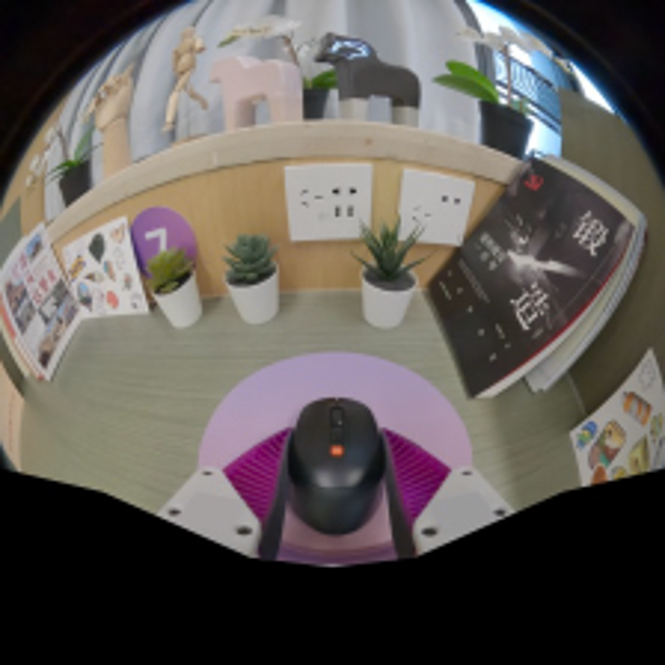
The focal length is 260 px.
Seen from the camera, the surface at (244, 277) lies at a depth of 263 millimeters.
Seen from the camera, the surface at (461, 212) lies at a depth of 254 millimeters.
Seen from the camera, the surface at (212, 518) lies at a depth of 63 millimeters.
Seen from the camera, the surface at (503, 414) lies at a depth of 211 millimeters.
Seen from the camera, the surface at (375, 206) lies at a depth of 253 millimeters.
